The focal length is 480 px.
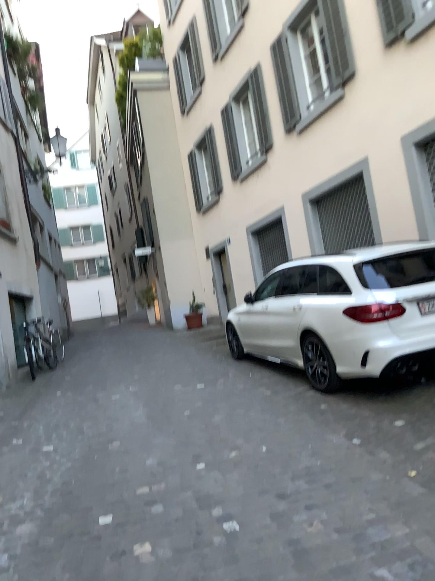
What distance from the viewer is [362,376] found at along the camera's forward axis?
14.7 ft

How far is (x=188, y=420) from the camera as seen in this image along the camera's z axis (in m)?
4.85

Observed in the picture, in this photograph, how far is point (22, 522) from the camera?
3049 mm

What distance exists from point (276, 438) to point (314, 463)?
633 mm

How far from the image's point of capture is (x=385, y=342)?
425 cm

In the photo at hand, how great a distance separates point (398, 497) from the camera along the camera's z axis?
9.15ft

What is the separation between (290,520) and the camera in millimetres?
2672

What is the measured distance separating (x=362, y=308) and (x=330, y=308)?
421mm

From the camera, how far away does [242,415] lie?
479 cm

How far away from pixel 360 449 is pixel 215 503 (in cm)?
123

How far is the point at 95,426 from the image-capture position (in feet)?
16.4

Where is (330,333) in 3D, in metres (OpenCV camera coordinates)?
(1.12, 0.48, 4.73)

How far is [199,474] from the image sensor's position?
3465 mm

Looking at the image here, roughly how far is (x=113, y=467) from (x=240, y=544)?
1.61 metres

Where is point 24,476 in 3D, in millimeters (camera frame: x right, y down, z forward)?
(-1520, 1524, 3834)

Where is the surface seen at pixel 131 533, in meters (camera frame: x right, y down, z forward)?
(-0.48, 1.41, 2.74)
